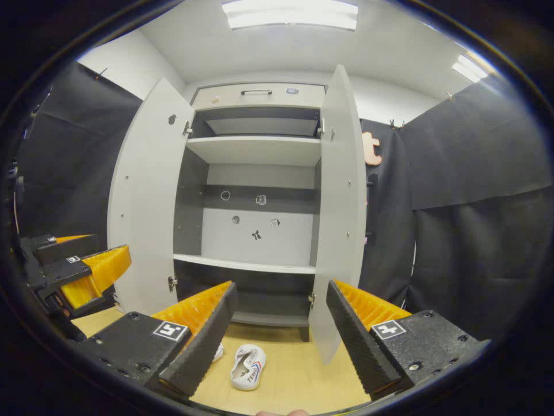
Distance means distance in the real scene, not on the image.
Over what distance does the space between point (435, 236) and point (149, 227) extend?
138.0cm

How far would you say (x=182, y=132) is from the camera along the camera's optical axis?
21.54 inches

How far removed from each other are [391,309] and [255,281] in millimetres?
773

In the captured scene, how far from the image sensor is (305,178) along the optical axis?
0.837 m

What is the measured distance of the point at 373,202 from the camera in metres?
1.067

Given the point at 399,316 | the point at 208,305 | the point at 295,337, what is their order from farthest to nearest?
the point at 295,337
the point at 208,305
the point at 399,316

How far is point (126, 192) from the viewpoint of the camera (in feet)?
1.114

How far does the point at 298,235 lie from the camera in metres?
0.808

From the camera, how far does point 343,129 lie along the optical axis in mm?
351

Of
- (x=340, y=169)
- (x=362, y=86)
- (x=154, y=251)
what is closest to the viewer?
(x=340, y=169)

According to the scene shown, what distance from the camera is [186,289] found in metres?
0.599

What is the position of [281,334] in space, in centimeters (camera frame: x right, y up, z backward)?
(1.8, -54.4, -54.9)

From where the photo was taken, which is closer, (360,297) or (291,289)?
(360,297)

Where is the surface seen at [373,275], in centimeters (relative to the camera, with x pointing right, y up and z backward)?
(62.2, -48.6, -100.3)

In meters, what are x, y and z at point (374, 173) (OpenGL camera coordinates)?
(0.644, 0.260, -1.086)

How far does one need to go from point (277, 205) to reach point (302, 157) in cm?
26.5

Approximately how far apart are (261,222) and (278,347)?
0.592 meters

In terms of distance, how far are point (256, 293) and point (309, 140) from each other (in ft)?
2.360

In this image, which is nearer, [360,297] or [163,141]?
[360,297]

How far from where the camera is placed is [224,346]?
435 mm

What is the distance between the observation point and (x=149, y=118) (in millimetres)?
365

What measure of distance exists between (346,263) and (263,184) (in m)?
0.619

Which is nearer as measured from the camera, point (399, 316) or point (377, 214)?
point (399, 316)
